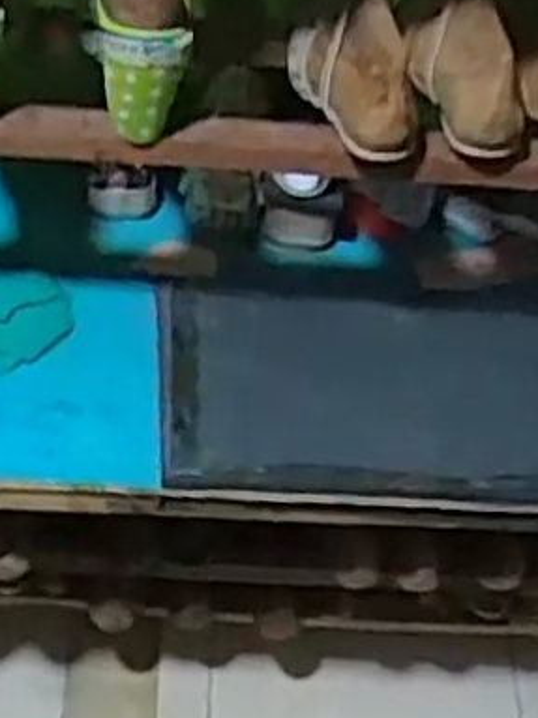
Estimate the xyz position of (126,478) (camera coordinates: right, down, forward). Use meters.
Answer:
(-0.119, 0.100, 1.002)

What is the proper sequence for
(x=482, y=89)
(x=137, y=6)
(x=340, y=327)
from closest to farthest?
(x=137, y=6) < (x=482, y=89) < (x=340, y=327)

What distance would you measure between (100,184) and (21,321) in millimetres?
170

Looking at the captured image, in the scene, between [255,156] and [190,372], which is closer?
[255,156]

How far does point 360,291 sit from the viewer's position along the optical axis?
1225mm

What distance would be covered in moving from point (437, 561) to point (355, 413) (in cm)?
25.5

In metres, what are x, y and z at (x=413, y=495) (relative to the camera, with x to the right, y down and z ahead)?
(0.122, 0.117, 1.043)

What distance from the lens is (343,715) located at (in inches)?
61.62

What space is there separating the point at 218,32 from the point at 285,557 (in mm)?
522

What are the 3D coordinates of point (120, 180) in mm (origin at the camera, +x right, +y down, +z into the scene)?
(-146, -175, 1193)

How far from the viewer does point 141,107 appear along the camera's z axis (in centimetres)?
86.6

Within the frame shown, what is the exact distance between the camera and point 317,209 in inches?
47.02

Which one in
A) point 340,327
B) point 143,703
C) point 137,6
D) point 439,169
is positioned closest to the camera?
point 137,6

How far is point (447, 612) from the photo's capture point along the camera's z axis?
56.86 inches

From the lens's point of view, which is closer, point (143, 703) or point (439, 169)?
point (439, 169)

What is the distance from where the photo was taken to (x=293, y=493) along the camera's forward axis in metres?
1.03

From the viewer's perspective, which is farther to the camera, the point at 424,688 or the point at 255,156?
the point at 424,688

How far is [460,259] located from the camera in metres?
1.26

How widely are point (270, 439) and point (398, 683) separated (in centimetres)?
70.0

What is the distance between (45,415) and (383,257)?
40.2 cm

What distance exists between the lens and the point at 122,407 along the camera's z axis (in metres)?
1.03

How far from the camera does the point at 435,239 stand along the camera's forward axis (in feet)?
4.09

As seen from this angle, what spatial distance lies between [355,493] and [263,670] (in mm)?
620
